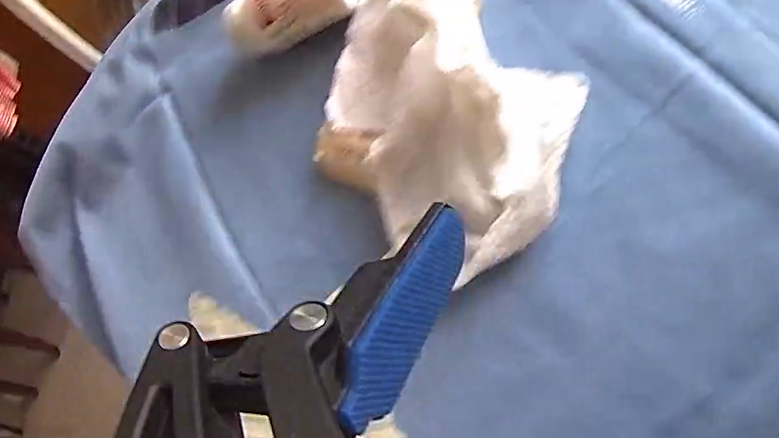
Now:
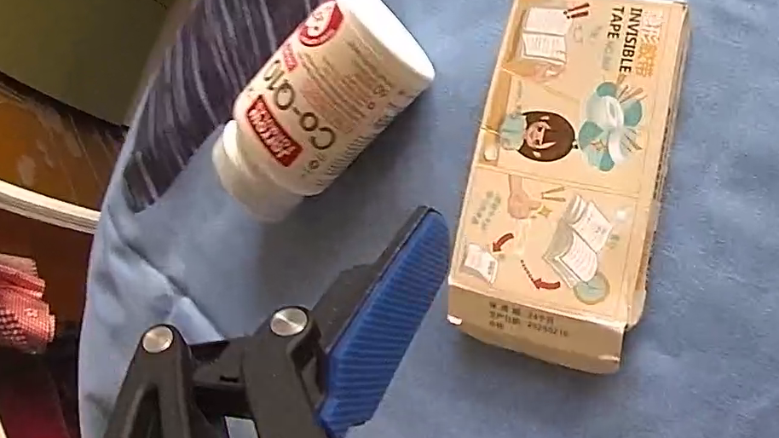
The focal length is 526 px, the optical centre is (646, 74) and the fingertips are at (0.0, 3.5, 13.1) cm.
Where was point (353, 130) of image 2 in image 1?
[306, 21]
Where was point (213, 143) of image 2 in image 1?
[226, 5]
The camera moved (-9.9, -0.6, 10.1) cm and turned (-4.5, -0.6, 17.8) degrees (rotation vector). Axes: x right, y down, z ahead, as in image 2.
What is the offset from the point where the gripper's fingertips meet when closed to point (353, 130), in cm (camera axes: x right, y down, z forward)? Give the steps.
Same point in image 1: (306, 21)
Lens distortion: too large to triangulate
Depth by eye: about 14.9 cm
Right of the camera: about -9.4 cm
Down from the camera: about 1.8 cm
Offset = (right, down, depth) - fingertips = (-9.4, 1.8, 14.9) - (0.0, 3.5, 13.1) = (-9.4, -1.7, 1.8) cm
If I closed now, would that point be between the fingertips? no
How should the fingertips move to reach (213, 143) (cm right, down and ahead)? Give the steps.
Same point in image 1: (226, 5)
Lens distortion: too large to triangulate
Depth by eye: about 17.5 cm
Right of the camera: about -19.5 cm
Down from the camera: about 3.1 cm
Offset = (right, down, depth) - fingertips = (-19.5, 3.1, 17.5) - (0.0, 3.5, 13.1) = (-19.5, -0.4, 4.4) cm
If I closed now, would that point be between the fingertips? no
